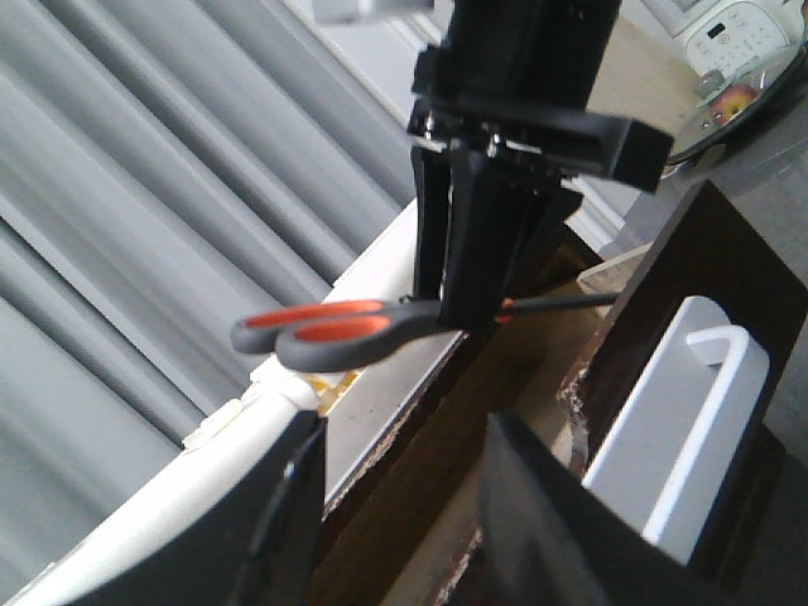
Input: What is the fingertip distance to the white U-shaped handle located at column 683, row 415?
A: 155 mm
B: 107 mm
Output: A
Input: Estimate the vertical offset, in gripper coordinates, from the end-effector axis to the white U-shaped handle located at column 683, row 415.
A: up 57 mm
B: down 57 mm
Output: B
